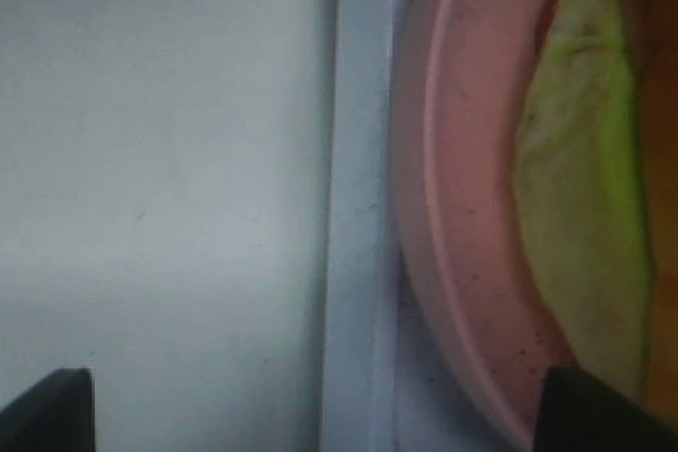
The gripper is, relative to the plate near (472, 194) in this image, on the left.
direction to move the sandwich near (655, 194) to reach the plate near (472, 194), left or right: left
